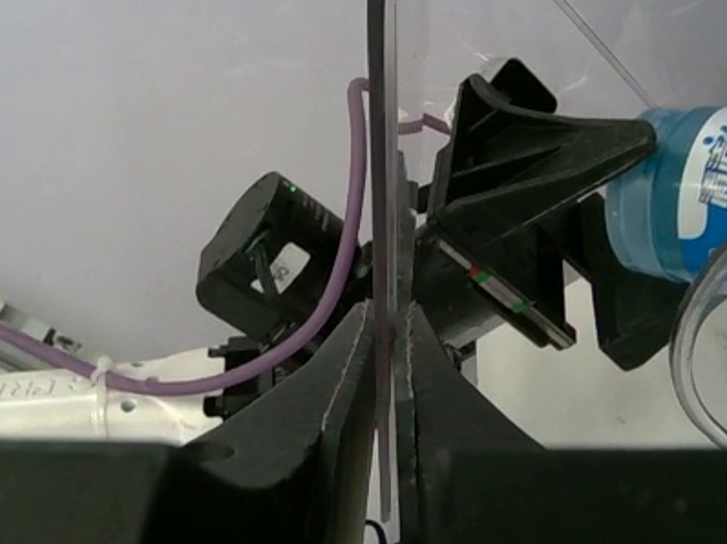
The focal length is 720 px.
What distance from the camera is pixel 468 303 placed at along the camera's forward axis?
1.021 ft

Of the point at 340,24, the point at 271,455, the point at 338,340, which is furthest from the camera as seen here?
the point at 340,24

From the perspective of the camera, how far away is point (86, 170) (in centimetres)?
63.7

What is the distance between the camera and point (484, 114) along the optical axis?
29.8 centimetres

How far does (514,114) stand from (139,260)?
0.509m

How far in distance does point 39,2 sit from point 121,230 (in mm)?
219

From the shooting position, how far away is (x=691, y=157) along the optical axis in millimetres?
215

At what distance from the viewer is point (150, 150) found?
0.617 m

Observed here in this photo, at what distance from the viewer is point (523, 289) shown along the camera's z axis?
0.286 metres

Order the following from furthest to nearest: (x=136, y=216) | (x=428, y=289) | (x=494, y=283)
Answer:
(x=136, y=216)
(x=428, y=289)
(x=494, y=283)

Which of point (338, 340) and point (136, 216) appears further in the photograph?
point (136, 216)

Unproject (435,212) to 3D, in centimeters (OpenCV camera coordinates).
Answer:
(2.7, -2.2, 26.4)

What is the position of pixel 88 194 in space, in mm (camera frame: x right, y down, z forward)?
(-244, -70, 655)

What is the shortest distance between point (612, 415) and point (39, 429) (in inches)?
14.72

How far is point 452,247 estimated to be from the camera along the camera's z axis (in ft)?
0.876

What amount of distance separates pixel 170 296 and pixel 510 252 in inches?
20.37

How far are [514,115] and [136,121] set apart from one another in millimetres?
405

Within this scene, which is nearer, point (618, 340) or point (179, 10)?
point (618, 340)

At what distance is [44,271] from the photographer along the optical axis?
728 mm

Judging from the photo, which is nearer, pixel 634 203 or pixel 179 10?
pixel 634 203

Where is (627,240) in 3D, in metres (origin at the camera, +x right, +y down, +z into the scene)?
(0.092, -0.011, 0.243)

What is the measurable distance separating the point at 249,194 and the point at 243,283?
0.048 m

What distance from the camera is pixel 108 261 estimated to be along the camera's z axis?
0.711 meters
